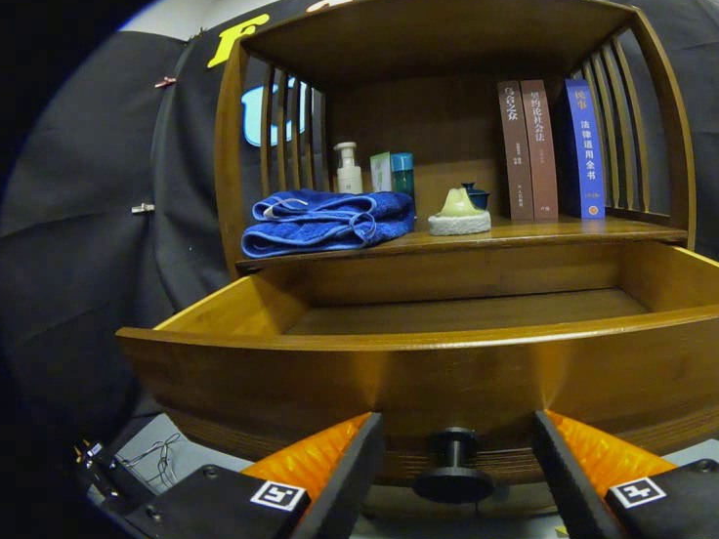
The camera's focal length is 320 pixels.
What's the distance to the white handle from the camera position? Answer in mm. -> This photo doesn't show any white handle.
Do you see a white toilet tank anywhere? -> no
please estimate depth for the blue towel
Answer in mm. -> I'd say 337 mm.
